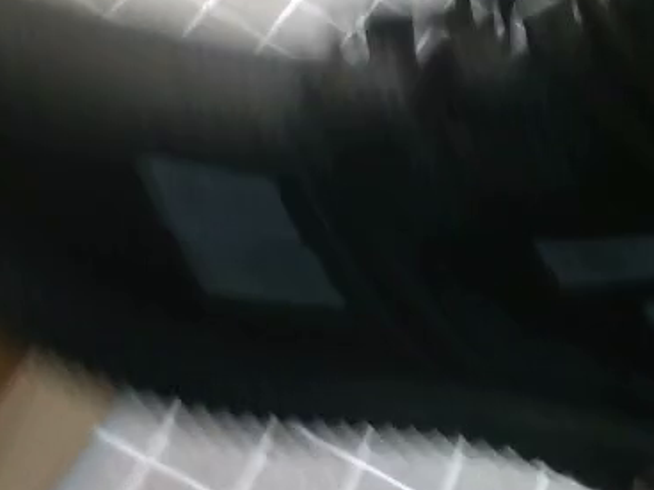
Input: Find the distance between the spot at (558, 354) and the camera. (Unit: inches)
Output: Depth: 8.2 inches.
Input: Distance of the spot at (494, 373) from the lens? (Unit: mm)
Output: It's 211 millimetres away.
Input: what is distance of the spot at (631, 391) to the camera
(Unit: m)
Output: Approximately 0.210 metres.
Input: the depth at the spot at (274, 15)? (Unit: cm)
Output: Approximately 65.5 centimetres.
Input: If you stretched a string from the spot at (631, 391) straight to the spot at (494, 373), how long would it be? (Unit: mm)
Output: approx 27 millimetres
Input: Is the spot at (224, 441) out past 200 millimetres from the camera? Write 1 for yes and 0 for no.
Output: 1
